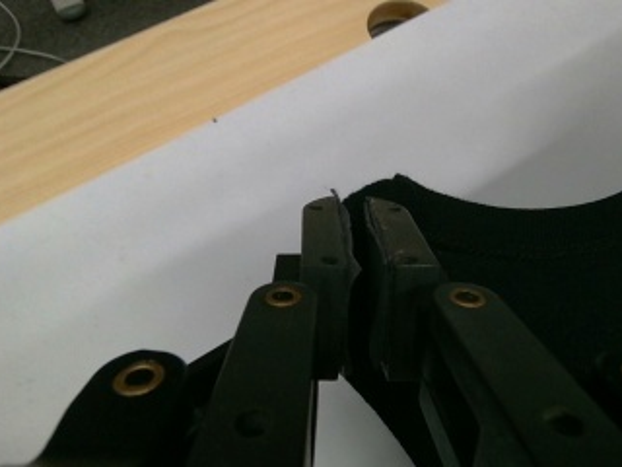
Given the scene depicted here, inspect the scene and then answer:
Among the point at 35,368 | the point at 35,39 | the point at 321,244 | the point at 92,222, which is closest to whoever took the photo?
the point at 321,244

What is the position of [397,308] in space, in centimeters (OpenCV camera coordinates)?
(1.7, 1.5, 8.3)

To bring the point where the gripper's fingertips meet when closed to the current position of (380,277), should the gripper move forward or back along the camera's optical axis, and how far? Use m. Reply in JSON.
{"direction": "back", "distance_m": 0.024}

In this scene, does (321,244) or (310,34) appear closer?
(321,244)

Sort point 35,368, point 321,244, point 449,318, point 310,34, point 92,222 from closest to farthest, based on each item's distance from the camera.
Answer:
point 449,318 → point 321,244 → point 35,368 → point 92,222 → point 310,34

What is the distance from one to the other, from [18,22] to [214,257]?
1221 mm

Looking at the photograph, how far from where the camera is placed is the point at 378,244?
9.2 cm

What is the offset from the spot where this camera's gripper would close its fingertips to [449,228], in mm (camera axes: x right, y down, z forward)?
(26, -3, 9)

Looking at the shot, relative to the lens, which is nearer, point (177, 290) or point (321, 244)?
point (321, 244)

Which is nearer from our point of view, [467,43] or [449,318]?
[449,318]

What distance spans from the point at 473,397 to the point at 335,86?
0.686ft

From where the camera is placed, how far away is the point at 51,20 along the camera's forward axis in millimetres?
1068

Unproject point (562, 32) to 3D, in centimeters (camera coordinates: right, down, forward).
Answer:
(15.7, -12.6, 25.6)

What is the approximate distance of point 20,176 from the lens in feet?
0.785

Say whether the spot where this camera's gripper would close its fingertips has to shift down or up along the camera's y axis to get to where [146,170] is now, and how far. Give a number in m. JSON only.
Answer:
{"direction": "up", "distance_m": 0.035}

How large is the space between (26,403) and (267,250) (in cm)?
12.1

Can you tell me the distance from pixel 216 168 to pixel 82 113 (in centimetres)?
10.0

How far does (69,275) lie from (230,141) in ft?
0.334

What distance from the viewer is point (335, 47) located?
0.276 metres

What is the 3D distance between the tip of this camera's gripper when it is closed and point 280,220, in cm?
10.4

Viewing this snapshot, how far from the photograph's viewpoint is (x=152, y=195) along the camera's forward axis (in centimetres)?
21.5

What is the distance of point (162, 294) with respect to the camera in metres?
0.198

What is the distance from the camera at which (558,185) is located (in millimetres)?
220

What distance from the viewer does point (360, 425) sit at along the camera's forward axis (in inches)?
7.07

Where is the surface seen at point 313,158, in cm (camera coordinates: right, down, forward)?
(0.2, -3.9, 22.3)

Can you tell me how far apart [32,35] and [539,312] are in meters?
1.295

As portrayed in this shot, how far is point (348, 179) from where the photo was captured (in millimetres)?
219
